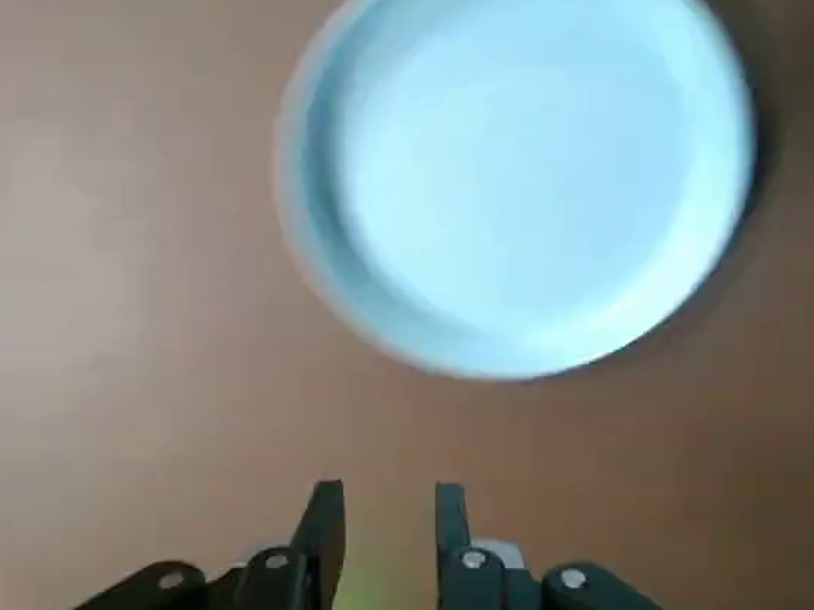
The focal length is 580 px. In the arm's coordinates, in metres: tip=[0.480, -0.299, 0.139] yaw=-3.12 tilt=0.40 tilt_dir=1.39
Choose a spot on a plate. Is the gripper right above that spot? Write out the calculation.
Plate: pixel (520, 153)
Going straight down, the gripper lands at: (429, 284)
Gap right in the picture ≈ 0.039 m
Gap up in the picture ≈ 0.062 m
Picture right, in the arm's axes = (cos(yaw), sin(yaw)) = (cos(-3.12), sin(-3.12)) = (-1.000, -0.022)
Picture up, in the arm's axes = (-sin(yaw), cos(yaw)) = (0.022, -1.000)
Move = gap right × picture right + gap up × picture up = 0.039 × (-1.000, -0.022) + 0.062 × (0.022, -1.000) = (-0.038, -0.063) m
Goal = tip + move = (0.480, -0.299) + (-0.038, -0.063) = (0.442, -0.362) m
Distance to move = √((-0.038)² + (-0.063)²) = 0.074 m
Lined up (within 0.02 m)? 0.074 ≥ 0.02, so no
